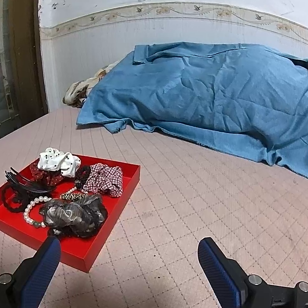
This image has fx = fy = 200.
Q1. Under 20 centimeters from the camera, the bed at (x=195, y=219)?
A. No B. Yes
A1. A

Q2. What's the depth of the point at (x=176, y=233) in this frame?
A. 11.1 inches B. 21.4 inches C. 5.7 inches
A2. A

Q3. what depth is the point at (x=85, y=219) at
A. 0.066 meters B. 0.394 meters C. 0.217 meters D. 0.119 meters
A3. C

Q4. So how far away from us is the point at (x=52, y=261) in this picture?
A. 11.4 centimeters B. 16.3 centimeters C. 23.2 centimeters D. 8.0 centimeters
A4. D

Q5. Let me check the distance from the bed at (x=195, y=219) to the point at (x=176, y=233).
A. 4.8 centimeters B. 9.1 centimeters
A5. A

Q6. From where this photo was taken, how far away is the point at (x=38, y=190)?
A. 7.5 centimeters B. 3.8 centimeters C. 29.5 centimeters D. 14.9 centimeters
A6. C

